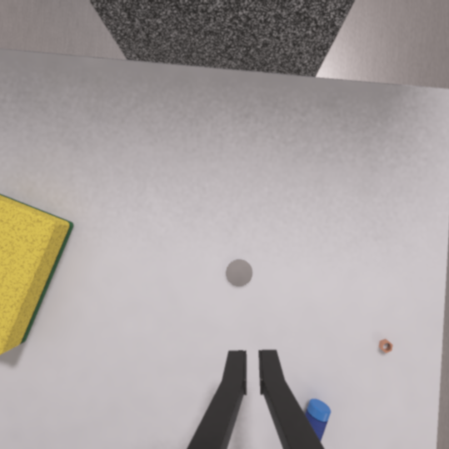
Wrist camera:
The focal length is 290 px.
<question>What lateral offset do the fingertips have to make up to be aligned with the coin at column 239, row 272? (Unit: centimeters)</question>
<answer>1.0 cm left.</answer>
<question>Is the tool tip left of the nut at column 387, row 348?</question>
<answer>Yes.</answer>
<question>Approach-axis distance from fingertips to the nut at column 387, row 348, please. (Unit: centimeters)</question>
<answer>7.2 cm.</answer>
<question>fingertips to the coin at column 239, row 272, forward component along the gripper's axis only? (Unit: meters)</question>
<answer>0.085 m.</answer>
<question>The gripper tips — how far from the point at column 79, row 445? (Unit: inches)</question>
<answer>7.7 in.</answer>
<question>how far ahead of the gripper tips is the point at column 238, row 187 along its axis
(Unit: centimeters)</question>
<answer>10.6 cm.</answer>
